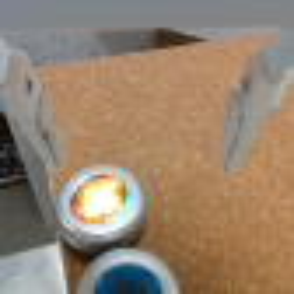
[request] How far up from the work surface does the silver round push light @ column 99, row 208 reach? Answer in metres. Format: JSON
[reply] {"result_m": 0.043}
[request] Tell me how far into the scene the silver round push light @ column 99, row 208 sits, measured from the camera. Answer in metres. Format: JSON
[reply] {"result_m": 0.265}
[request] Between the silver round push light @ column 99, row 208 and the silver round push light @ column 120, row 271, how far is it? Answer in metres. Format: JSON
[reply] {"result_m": 0.050}
